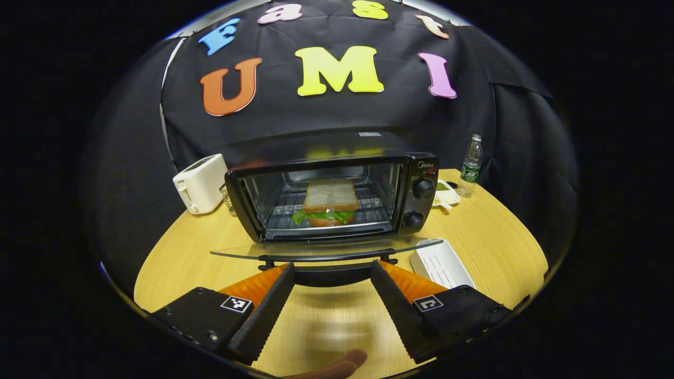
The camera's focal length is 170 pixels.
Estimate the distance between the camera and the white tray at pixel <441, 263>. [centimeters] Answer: 23.3 cm.
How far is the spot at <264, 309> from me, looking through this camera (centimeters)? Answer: 6.8 cm.
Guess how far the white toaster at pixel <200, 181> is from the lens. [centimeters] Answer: 36.7 cm.
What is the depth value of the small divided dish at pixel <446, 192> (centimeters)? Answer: 40.3 cm.
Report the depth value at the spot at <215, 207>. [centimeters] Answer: 42.7 cm.
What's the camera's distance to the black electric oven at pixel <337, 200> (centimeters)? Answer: 29.7 cm.
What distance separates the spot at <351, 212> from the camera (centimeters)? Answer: 29.5 cm.
